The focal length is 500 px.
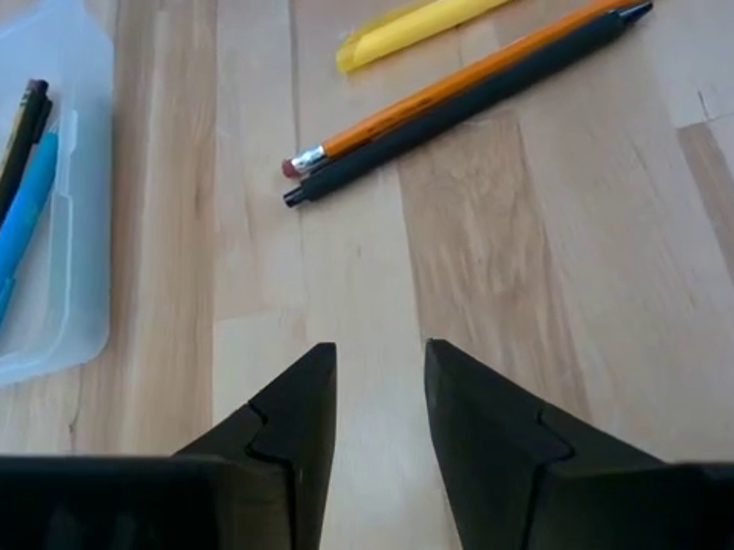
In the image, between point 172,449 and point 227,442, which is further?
point 172,449

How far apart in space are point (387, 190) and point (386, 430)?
0.089 m

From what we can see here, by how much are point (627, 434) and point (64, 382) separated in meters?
0.232

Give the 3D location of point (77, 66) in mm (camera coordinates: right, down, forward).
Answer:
(-150, -108, 247)

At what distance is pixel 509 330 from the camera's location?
0.161 meters

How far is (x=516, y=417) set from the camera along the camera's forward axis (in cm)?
7.1

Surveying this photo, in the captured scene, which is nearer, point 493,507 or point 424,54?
point 493,507

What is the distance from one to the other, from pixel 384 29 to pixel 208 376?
0.160 metres

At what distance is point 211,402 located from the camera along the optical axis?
19.3cm

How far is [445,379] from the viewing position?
8.8 centimetres

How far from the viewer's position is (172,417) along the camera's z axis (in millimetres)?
197

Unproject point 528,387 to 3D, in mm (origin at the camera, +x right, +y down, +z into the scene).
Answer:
(49, 35, 154)

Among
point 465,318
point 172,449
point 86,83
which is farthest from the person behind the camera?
point 86,83

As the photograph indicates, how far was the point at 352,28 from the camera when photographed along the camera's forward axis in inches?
8.90

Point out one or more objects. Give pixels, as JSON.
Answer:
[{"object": "box", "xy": [35, 313]}]

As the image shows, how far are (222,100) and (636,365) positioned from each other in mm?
212

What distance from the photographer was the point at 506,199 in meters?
0.175

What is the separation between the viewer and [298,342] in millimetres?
187
